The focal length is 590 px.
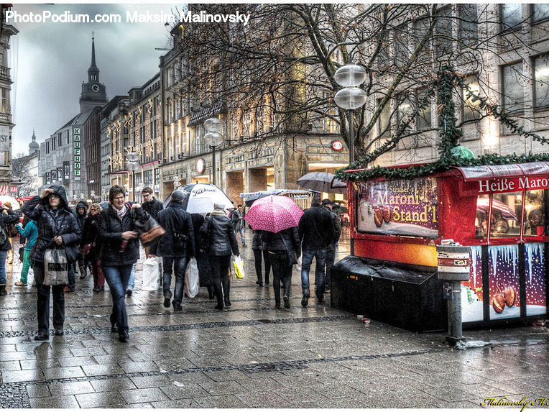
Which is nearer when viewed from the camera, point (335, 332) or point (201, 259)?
point (335, 332)

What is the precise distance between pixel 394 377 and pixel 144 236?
3456 mm

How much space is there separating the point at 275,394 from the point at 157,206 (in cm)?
778

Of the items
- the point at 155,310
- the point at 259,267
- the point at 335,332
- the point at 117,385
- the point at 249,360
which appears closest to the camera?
the point at 117,385

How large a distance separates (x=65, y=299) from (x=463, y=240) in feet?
22.7

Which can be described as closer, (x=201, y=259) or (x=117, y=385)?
(x=117, y=385)

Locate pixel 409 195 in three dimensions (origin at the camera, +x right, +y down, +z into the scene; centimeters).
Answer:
(195, -16, 864)

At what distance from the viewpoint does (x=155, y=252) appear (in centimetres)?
994

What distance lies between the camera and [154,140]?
6418 cm

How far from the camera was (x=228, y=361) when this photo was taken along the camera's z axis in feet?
20.7

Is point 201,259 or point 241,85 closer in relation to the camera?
point 201,259

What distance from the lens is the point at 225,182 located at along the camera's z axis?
43997 millimetres

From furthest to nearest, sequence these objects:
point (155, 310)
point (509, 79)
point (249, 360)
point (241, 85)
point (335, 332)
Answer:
point (509, 79) > point (241, 85) > point (155, 310) > point (335, 332) > point (249, 360)

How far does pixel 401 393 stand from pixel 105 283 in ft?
28.9

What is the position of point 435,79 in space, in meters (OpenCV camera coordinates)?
(3.94, -3.10, 14.63)

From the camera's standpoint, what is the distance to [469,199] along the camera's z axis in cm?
799

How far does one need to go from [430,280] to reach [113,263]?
4.08 metres

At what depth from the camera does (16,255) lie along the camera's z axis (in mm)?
18384

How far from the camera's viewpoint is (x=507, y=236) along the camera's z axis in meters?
8.31

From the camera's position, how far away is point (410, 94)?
16.8 m

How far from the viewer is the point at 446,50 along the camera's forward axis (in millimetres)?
15211

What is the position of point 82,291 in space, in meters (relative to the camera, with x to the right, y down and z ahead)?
(-3.83, 1.70, 11.73)

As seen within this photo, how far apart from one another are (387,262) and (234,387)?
13.7ft
